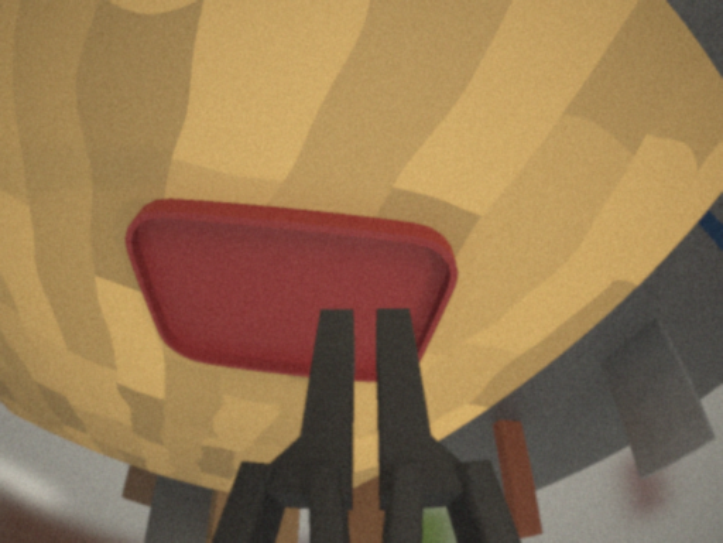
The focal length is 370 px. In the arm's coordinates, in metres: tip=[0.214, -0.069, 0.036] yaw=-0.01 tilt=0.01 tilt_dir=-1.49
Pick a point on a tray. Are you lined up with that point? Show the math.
Tray: at (281, 280)
Going straight down, the gripper lands at: (363, 178)
Offset right in the image ≈ -0.050 m
Offset up in the image ≈ -0.068 m
Image right, in the arm's axes = (cos(yaw), sin(yaw)) = (cos(-0.01), sin(-0.01)) = (1.000, -0.010)
Image up, in the arm's axes = (-sin(yaw), cos(yaw)) = (0.010, 1.000)
Move = offset right · image right + offset up · image up = -0.050 · (1.000, -0.010) + (-0.068) · (0.010, 1.000) = (-0.051, -0.068) m
New position = tip + move = (0.214, -0.069) + (-0.051, -0.068) = (0.163, -0.137) m
Distance to move = √((-0.051)² + (-0.068)²) = 0.085 m
Lined up (within 0.02 m)? 0.085 ≥ 0.02, so no
